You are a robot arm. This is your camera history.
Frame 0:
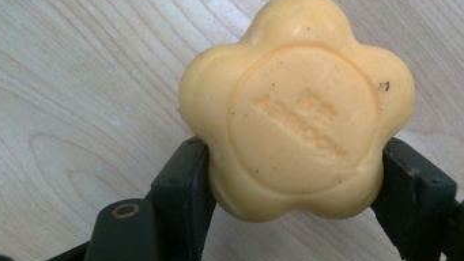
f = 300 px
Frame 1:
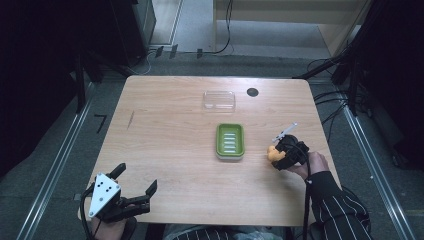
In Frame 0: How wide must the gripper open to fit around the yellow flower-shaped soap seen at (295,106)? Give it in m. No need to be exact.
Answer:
0.06
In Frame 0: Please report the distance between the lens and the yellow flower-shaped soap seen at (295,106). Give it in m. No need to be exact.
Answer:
0.07
